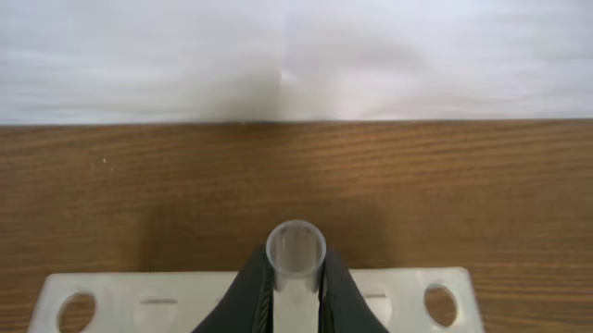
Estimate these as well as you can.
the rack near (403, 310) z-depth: 21.2 centimeters
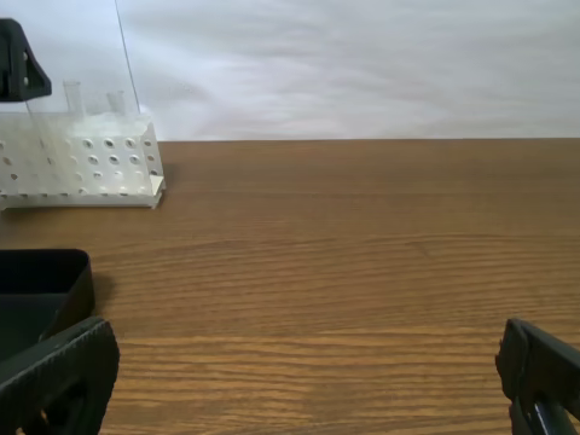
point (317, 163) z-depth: 55.7 centimeters
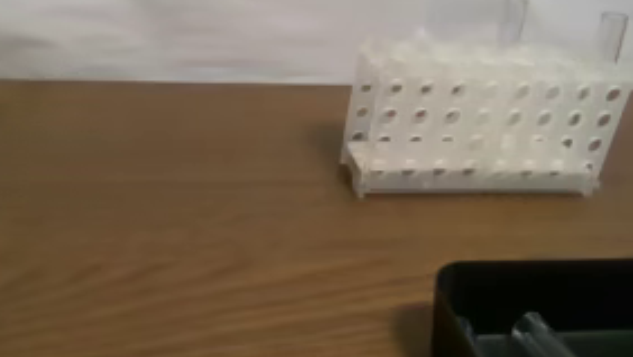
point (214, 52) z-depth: 62.8 centimeters
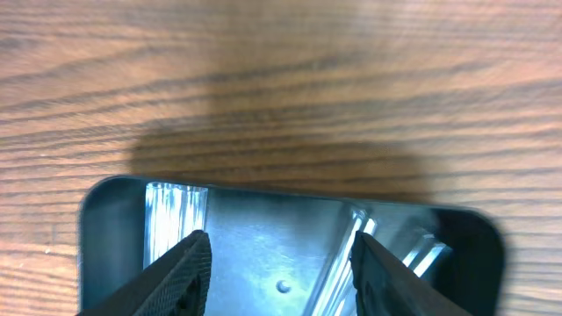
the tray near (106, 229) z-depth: 14.2 centimeters
